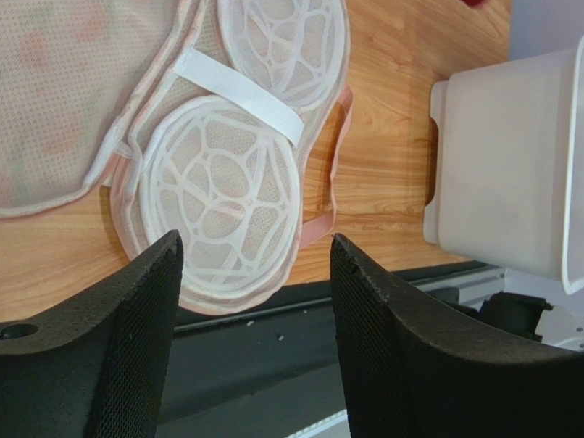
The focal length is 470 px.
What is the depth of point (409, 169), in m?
0.58
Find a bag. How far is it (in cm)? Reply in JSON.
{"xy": [37, 58], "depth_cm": 27.6}
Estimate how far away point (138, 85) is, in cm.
31.4
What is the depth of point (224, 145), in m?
0.37
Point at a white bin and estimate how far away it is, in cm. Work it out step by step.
Location: (530, 114)
Endpoints: (522, 270), (534, 57)
Size in pixels = sqrt((534 - 522)**2 + (270 - 57)**2) = 213 px
True size ~ 23.6 cm
Distance from the camera = focal length * true size / size in pixels = 470 * 23.6 / 213 = 52.1 cm
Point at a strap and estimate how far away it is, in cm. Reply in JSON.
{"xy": [198, 67], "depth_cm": 33.4}
